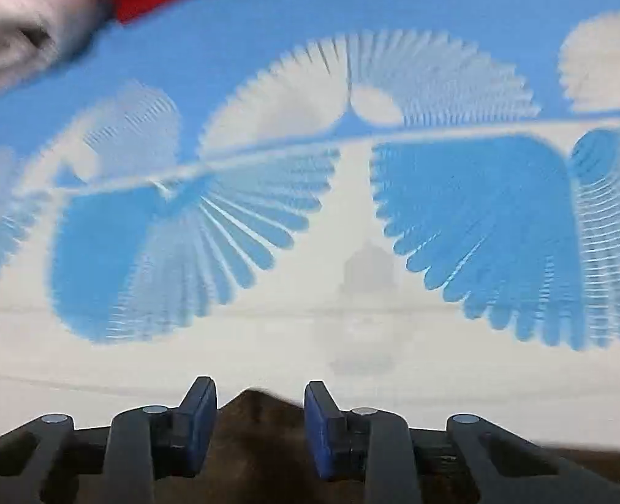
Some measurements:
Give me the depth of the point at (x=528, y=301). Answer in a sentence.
Looking through the camera, the point at (x=528, y=301) is about 224 mm away.
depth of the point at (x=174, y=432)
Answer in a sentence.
The camera is separated from the point at (x=174, y=432) by 91 mm.
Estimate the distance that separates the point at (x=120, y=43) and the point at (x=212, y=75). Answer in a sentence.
From the point at (x=120, y=43) to the point at (x=212, y=75) it is 308 mm.
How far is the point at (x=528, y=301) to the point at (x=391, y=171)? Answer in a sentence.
The point at (x=528, y=301) and the point at (x=391, y=171) are 129 mm apart.
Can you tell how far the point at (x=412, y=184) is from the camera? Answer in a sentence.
The point at (x=412, y=184) lies at roughly 293 mm from the camera.
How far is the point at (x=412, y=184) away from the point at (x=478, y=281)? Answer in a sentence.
The point at (x=412, y=184) and the point at (x=478, y=281) are 83 mm apart.
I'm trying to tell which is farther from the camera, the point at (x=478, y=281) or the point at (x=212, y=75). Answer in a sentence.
Between the point at (x=478, y=281) and the point at (x=212, y=75), the object deeper in the scene is the point at (x=212, y=75).
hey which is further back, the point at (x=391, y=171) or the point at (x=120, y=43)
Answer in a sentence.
Of the point at (x=391, y=171) and the point at (x=120, y=43), the one farther from the camera is the point at (x=120, y=43).
